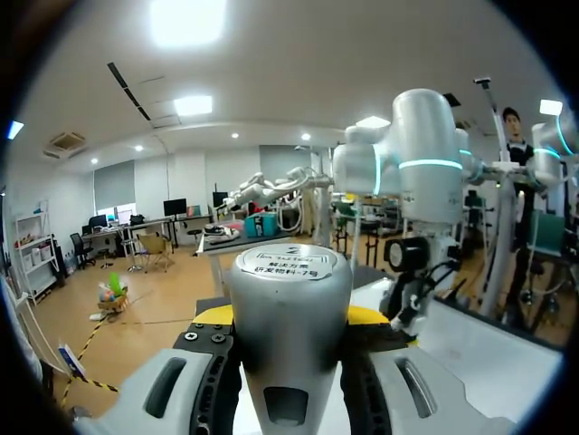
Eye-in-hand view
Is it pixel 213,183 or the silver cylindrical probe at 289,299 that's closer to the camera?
The silver cylindrical probe at 289,299 is in front.

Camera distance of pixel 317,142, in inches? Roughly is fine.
Its depth is about 197 inches.

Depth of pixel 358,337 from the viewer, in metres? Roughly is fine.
Looks like 0.07 metres.

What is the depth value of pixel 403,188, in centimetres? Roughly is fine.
23 centimetres.

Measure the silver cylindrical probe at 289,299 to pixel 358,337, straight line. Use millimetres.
I get 38 millimetres.

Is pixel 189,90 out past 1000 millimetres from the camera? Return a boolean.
True

